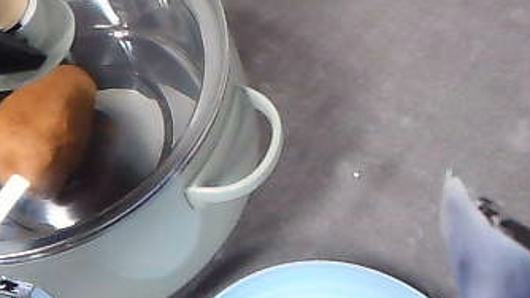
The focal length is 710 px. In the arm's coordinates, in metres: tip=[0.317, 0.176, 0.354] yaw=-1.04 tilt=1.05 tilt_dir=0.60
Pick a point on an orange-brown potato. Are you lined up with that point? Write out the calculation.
Orange-brown potato: at (42, 129)
Going straight down, the gripper lands: below the picture
Offset right in the picture ≈ -0.124 m
Offset up in the picture ≈ 0.180 m
Picture right, in the arm's axes = (cos(yaw), sin(yaw)) = (cos(-1.04), sin(-1.04)) = (0.506, -0.862)
Picture up, in the arm's axes = (-sin(yaw), cos(yaw)) = (0.862, 0.506)
Move = offset right × picture right + offset up × picture up = -0.124 × (0.506, -0.862) + 0.180 × (0.862, 0.506) = (0.092, 0.198) m
Goal = tip + move = (0.317, 0.176) + (0.092, 0.198) = (0.409, 0.374) m
Distance to move = √(0.092² + 0.198²) = 0.218 m
Lined up (within 0.02 m)? 0.218 ≥ 0.02, so no
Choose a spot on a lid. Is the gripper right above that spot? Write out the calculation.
Lid: at (159, 32)
Going straight down, the gripper lands: below the picture
Offset right in the picture ≈ -0.057 m
Offset up in the picture ≈ 0.262 m
Picture right, in the arm's axes = (cos(yaw), sin(yaw)) = (cos(-1.04), sin(-1.04)) = (0.506, -0.862)
Picture up, in the arm's axes = (-sin(yaw), cos(yaw)) = (0.862, 0.506)
Move = offset right × picture right + offset up × picture up = -0.057 × (0.506, -0.862) + 0.262 × (0.862, 0.506) = (0.197, 0.182) m
Goal = tip + move = (0.317, 0.176) + (0.197, 0.182) = (0.514, 0.358) m
Distance to move = √(0.197² + 0.182²) = 0.268 m
Lined up (within 0.02 m)? 0.268 ≥ 0.02, so no
